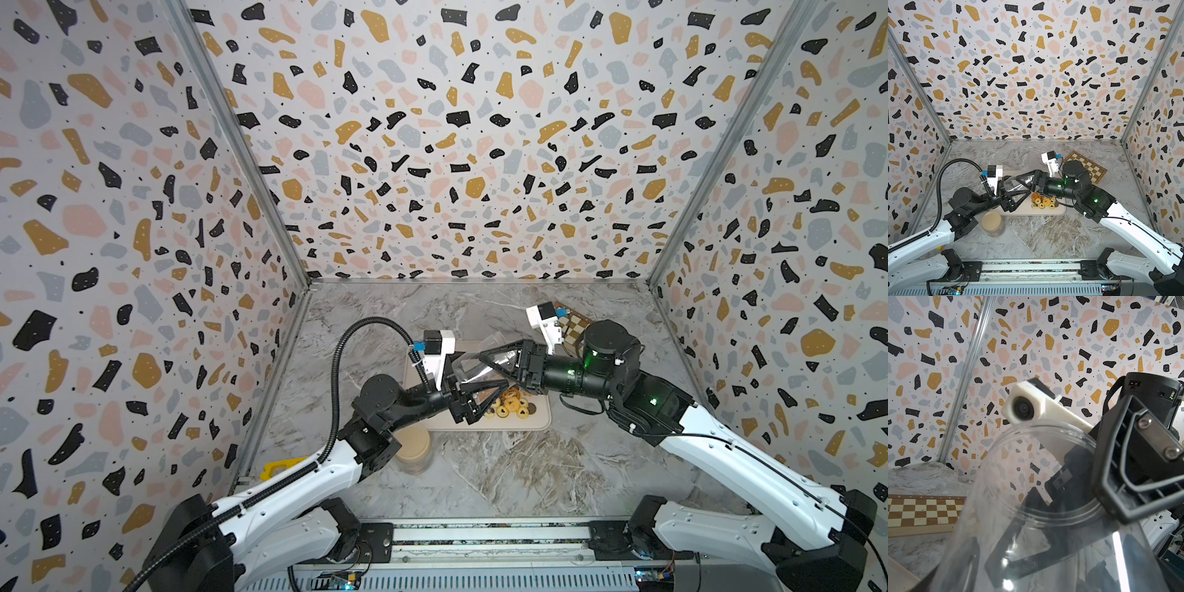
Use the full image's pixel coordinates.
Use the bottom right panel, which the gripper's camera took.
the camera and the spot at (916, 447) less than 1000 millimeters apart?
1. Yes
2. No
1.
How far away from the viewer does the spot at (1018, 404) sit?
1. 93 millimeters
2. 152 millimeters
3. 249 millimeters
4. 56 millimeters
2.
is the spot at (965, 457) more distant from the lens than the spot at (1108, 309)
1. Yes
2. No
1.
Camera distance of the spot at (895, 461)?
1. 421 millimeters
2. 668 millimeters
2.
